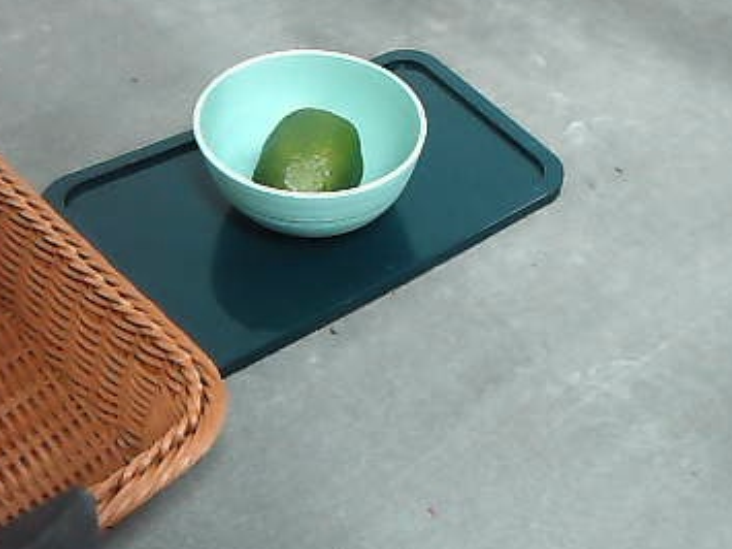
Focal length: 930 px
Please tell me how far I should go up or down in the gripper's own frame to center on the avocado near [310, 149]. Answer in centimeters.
Down by 4 centimeters.

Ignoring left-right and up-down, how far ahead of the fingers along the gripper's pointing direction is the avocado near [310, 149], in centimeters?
39 centimeters.

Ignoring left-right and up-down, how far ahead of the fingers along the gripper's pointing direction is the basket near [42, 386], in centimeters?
28 centimeters.

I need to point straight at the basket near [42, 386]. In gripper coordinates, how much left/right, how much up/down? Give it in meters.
Left by 0.19 meters and down by 0.12 meters.

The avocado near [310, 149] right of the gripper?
No.

